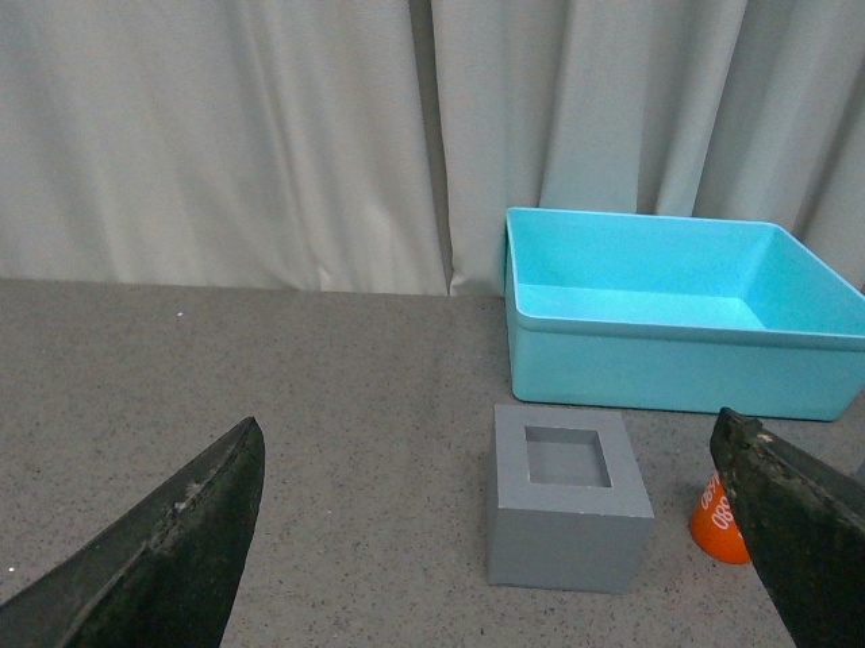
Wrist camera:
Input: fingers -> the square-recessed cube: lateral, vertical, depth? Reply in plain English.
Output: Looks like 2.8 inches to the right, 7.1 inches down and 5.5 inches forward.
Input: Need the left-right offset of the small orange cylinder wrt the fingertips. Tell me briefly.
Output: Around 7.4 inches to the right.
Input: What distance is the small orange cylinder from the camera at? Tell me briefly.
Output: 14.5 inches from the camera.
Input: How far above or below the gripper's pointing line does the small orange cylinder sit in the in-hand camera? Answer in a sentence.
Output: The small orange cylinder is 9.4 inches down.
